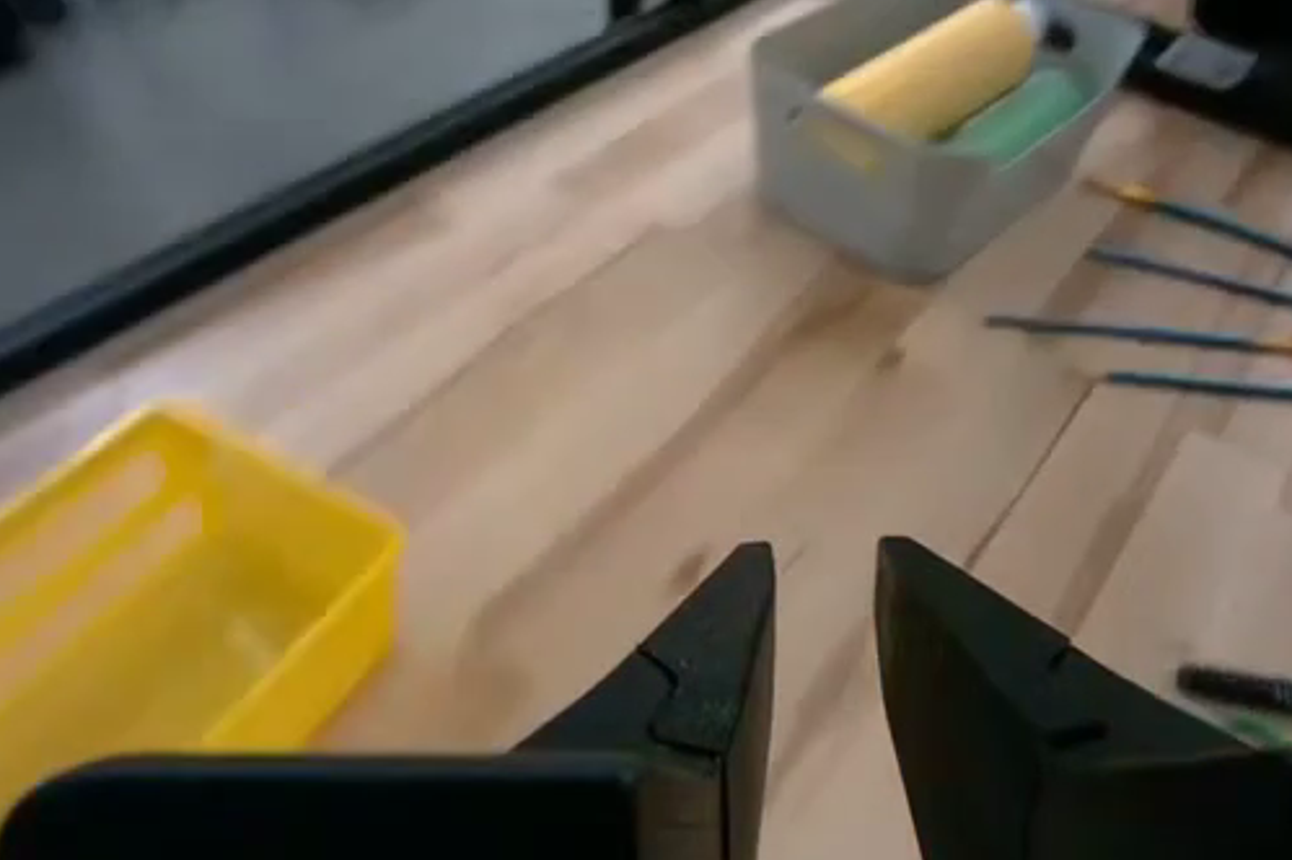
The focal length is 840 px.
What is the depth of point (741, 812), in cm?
6.8
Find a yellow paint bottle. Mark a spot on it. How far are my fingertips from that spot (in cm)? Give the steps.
Where the fingertips would meet: at (825, 575), depth ≈ 11.0 cm
Yellow paint bottle: at (928, 84), depth ≈ 41.7 cm
Ahead = object depth − fingertip depth = 41.7 − 11.0 = 30.7 cm
Right of the fingertips ≈ 8.0 cm
Down from the fingertips ≈ -19.0 cm
Straight-line distance = √(ahead² + right² + down²) = √(30.7² + 8.0² + (-19.0)²) = 37.0 cm
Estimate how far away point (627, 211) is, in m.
0.46
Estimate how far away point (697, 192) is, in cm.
47.2
